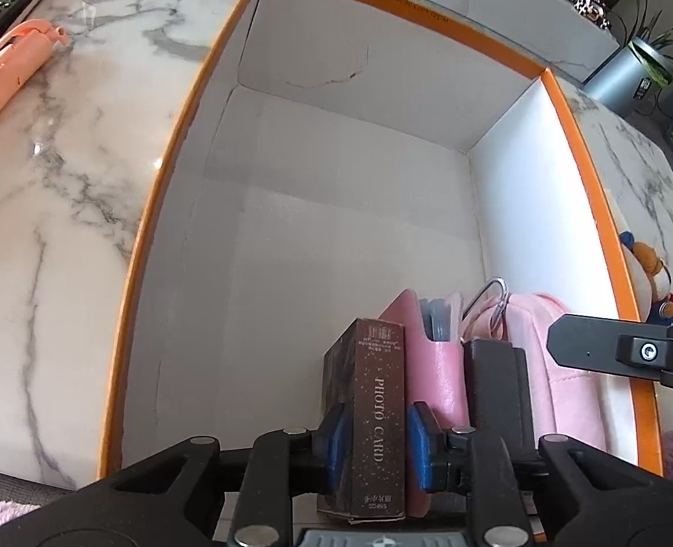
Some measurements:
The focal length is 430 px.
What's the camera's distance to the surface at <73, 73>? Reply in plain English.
That's 10.3 inches.
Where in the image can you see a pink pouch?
<570, 398>
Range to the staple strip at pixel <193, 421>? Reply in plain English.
This image doesn't seem to have a staple strip in it.
